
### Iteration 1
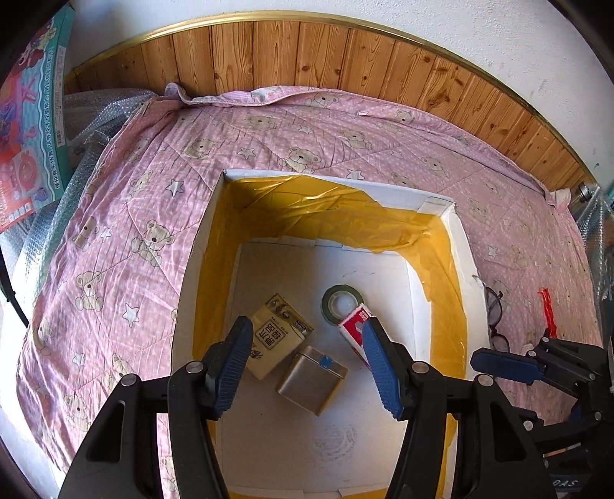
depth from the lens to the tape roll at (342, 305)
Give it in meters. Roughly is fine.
0.26
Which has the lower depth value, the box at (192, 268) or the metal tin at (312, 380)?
box
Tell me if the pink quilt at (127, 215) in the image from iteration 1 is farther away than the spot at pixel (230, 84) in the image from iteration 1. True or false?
false
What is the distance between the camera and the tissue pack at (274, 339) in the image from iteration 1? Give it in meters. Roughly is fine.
0.22

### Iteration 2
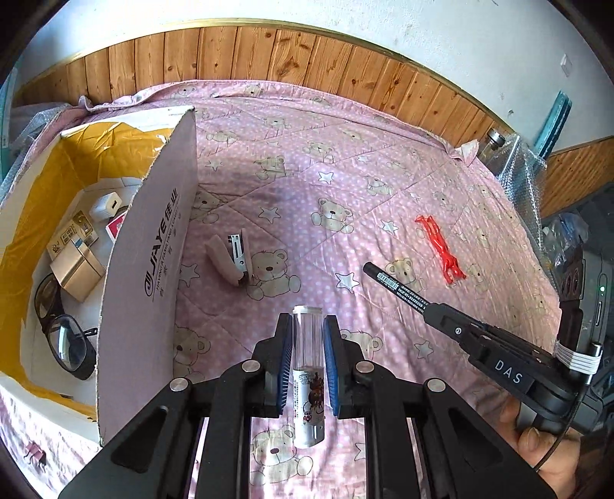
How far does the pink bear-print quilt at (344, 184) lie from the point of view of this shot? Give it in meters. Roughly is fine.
0.37

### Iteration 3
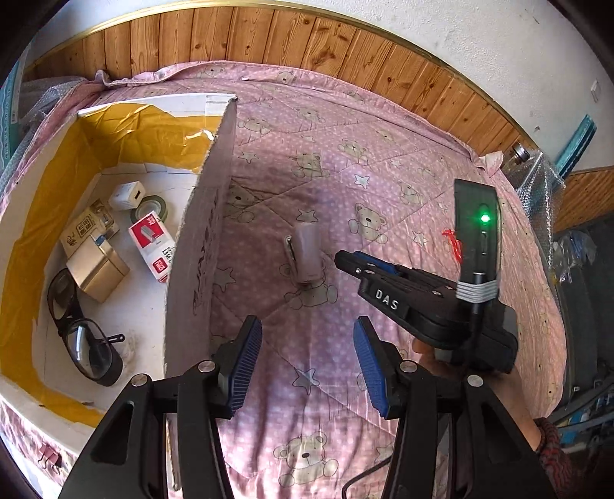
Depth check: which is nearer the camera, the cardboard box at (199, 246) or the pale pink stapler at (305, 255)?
cardboard box

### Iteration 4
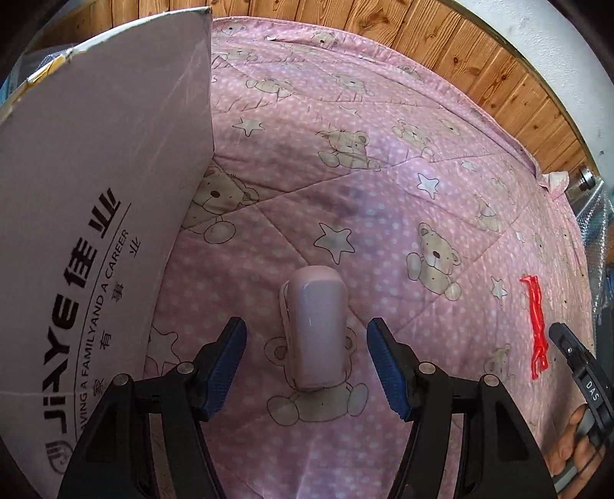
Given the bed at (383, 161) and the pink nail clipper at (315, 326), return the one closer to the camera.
pink nail clipper

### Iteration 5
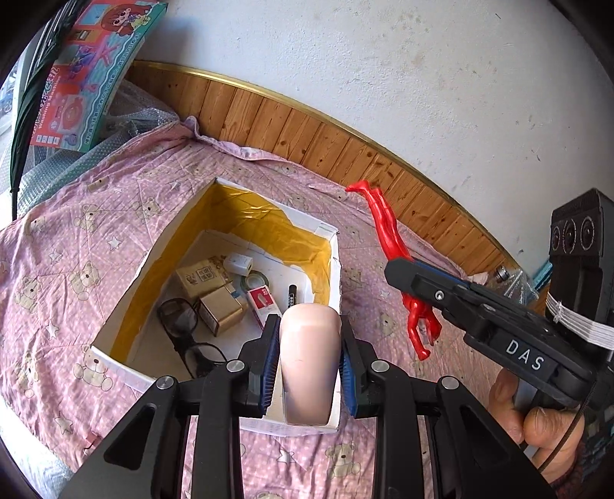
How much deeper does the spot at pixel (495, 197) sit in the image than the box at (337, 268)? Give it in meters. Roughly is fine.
0.31
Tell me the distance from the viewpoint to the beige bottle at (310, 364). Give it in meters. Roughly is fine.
0.08
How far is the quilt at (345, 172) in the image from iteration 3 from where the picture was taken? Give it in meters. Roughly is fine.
0.35

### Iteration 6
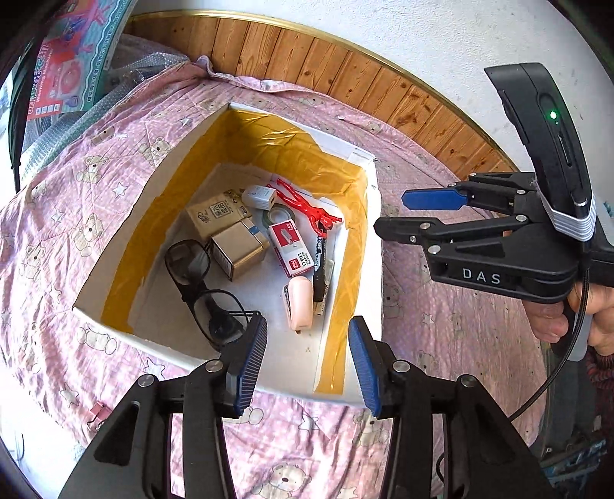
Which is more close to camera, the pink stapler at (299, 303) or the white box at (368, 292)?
white box
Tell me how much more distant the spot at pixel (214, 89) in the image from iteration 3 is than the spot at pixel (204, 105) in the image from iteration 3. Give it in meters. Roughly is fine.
0.19
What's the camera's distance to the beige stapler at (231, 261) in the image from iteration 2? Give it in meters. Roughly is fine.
0.23
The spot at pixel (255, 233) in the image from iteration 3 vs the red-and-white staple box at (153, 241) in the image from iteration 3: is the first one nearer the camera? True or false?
false
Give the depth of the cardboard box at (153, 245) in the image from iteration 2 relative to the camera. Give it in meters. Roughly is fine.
0.15
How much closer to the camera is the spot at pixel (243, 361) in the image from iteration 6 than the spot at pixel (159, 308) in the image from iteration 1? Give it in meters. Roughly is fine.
0.16
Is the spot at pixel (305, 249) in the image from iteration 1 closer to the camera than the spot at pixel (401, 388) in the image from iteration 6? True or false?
false
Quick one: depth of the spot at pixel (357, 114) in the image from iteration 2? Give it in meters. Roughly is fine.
0.53
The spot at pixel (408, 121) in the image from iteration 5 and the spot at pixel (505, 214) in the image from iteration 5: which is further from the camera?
spot at pixel (505, 214) in the image from iteration 5
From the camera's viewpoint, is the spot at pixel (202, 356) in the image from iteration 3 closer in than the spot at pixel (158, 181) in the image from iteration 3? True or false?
true
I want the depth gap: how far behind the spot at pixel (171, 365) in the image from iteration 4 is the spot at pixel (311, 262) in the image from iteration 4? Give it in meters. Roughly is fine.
0.04
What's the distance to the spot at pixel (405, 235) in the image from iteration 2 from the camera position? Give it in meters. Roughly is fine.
0.34
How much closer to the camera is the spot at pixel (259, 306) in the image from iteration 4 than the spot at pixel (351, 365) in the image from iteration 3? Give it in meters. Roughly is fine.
0.09
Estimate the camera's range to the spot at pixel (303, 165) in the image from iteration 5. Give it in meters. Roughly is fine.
0.68
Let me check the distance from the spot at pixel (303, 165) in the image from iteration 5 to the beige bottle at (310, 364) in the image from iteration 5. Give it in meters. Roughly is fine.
0.68
